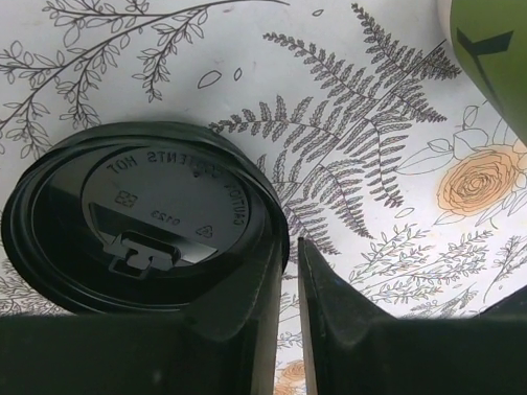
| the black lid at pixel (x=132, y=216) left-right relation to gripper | Left |
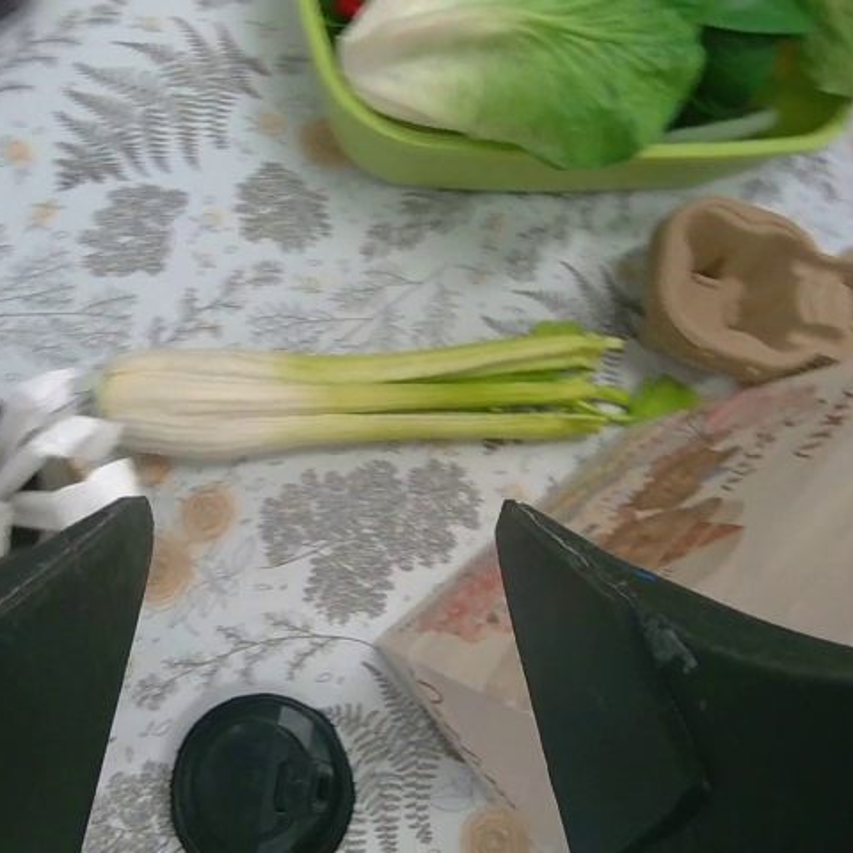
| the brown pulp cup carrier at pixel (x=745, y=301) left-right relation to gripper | Right |
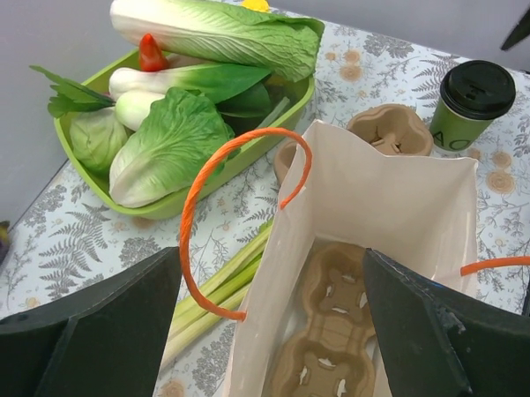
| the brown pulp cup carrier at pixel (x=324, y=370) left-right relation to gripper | Right |
